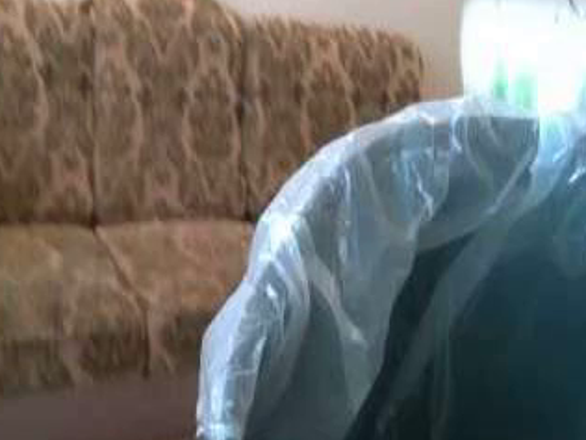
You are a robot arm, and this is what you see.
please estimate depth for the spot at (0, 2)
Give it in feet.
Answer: Estimated at 5.5 feet.
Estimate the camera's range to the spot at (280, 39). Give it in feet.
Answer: About 7.0 feet from the camera.
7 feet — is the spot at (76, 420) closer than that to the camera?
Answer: Yes.
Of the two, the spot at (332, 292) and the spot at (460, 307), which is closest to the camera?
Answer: Closer: the spot at (332, 292)
